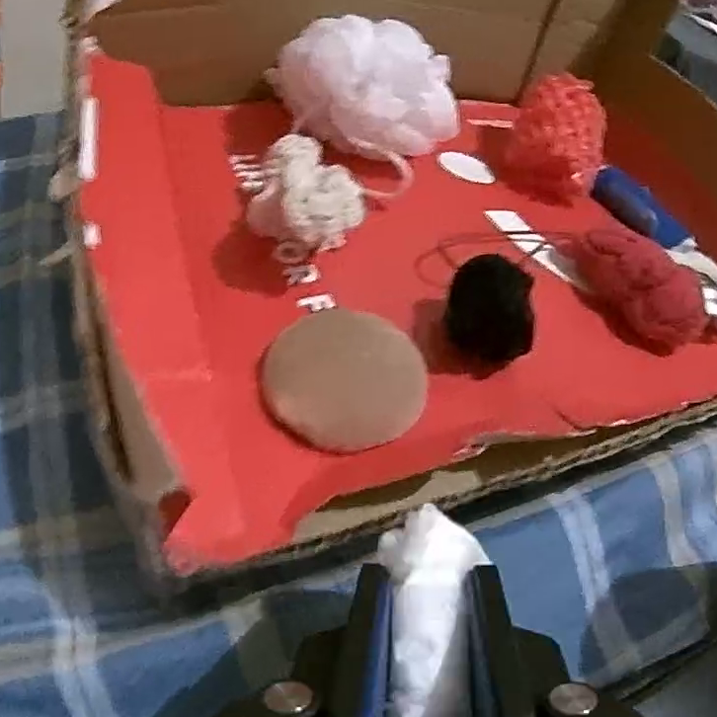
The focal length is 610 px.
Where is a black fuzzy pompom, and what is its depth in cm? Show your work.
Pixel: (488, 322)
Opposite edges: (489, 254), (489, 363)
Span in the image = 363 - 254 = 109 px
Physical span ≈ 3.9 cm
Distance = focal length × physical span / span in the image = 610 × 3.9 / 109 = 21.8 cm
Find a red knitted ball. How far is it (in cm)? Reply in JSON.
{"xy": [631, 273], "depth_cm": 25.0}
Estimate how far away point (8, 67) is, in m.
0.785
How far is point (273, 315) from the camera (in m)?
0.208
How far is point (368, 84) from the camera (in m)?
0.231
